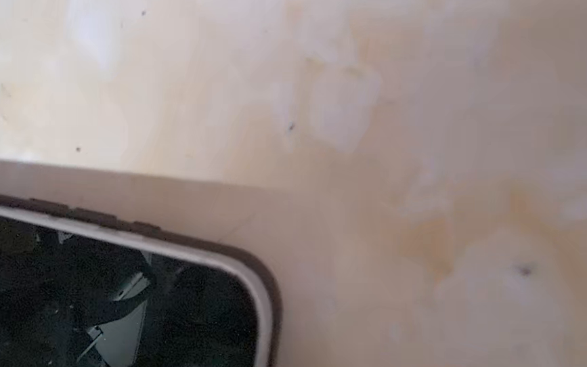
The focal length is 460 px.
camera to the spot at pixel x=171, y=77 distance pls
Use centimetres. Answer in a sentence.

The camera sees the spot at pixel x=171, y=77 at a depth of 10.7 centimetres.

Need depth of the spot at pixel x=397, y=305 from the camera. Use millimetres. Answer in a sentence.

The distance from the camera to the spot at pixel x=397, y=305 is 106 millimetres.

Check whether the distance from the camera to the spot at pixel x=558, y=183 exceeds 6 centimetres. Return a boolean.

True

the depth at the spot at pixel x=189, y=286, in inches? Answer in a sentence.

The distance between the lens and the spot at pixel x=189, y=286 is 3.7 inches.

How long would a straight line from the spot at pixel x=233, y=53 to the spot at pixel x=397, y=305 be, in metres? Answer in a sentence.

distance from the spot at pixel x=233, y=53 to the spot at pixel x=397, y=305 is roughly 0.064 metres

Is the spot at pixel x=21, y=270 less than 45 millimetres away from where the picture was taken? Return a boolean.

False

